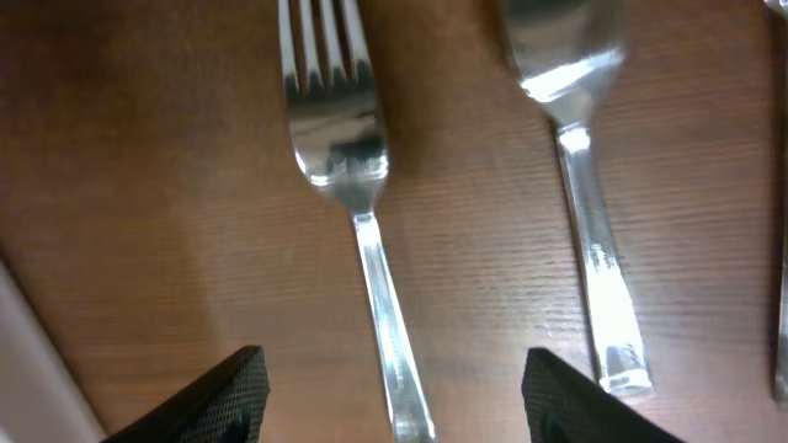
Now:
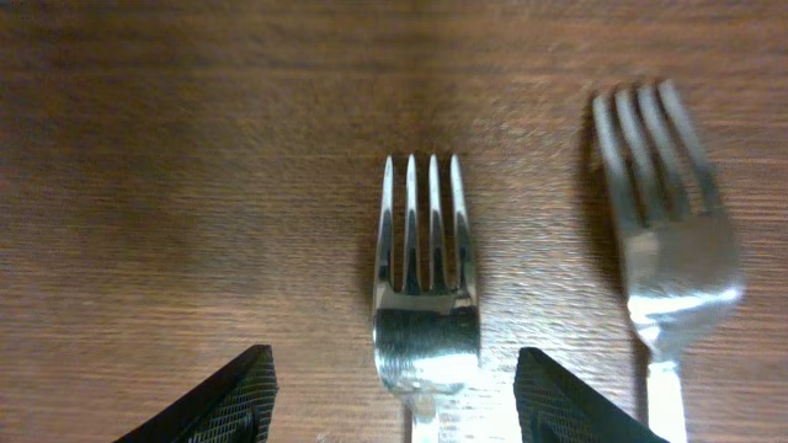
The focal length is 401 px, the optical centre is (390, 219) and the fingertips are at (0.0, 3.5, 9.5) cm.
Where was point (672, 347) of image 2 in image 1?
[577, 122]
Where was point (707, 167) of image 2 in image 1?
out of view
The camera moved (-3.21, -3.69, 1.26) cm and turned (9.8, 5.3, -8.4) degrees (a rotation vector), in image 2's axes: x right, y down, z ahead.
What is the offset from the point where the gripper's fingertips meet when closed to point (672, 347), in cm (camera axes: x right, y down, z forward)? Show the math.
Same point in image 1: (577, 122)
Lens distortion: small
Without the rotation = (577, 122) rotated by (-9.8, -5.3, 8.4) degrees = (537, 218)
Disparity in x = 537 - 672 = -135 px
Pixels from centre = 537 - 390 = 147 px
Depth = (focal length * move right - pixels from centre * move ahead) / disparity = (401 * (-3.21) - 147 * 1.26) / (-135) = (-1287.21 - 185.22) / (-135) = -1472.43 / (-135) = 10.9 cm
Right of the camera ≈ 7.8 cm
Down from the camera ≈ 3.6 cm
From the fingertips = (right, down, depth) - fingertips = (7.8, 3.6, 10.9) - (0.0, 3.5, 9.5) = (7.8, 0.1, 1.4) cm
Between the fingers? no
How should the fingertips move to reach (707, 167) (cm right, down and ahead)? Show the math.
Same point in image 1: out of view, so can't triangulate
Estimated depth ≈ 9.5 cm
Right of the camera = (x - centre x) * depth / focal length = (707 - 390) * 9.5 / 401 = 7.5 cm
Down from the camera = (y - centre y) * depth / focal length = (167 - 219) * 9.5 / 401 = -1.2 cm
From the fingertips = (right, down, depth) - fingertips = (7.5, -1.2, 9.5) - (0.0, 3.5, 9.5) = (7.5, -4.7, 0.0) cm
Between the fingers? no
